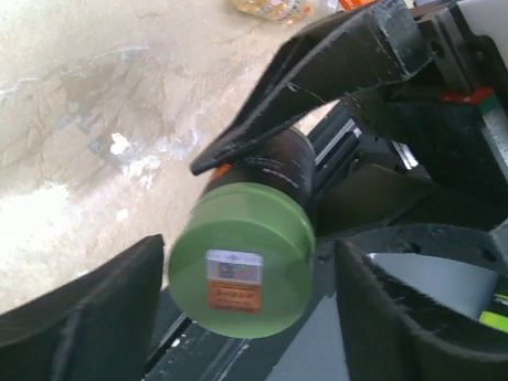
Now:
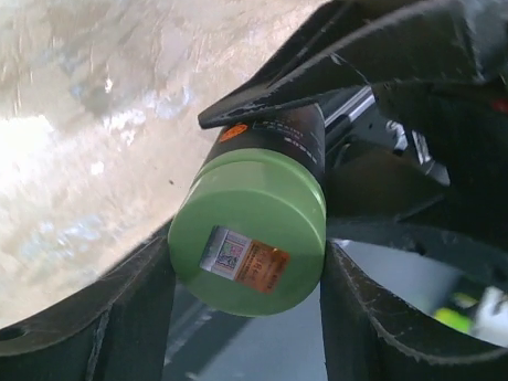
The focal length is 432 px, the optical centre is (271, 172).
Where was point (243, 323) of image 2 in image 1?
[284, 348]
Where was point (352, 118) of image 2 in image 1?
[357, 134]
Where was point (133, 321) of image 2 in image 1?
on the gripper
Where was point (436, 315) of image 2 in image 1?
[481, 317]
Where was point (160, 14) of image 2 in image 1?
[161, 66]
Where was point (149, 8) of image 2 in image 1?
[150, 62]
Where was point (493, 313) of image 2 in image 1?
out of view
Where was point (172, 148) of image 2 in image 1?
[189, 186]
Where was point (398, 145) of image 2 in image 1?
hidden
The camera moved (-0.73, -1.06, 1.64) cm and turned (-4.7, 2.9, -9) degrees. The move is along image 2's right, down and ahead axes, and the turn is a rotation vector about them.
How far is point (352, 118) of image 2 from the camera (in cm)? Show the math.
In image 1: (357, 134)
Lens distortion: small
Without the rotation = (357, 134) rotated by (4.7, -2.9, 9) degrees = (343, 111)
Shift in x = 343 - 352 = -9 px, too small to triangulate
Estimated depth ≈ 47.8 cm
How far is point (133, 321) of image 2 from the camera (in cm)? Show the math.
In image 1: it moves with the camera, so can't triangulate
Estimated depth ≈ 8.1 cm
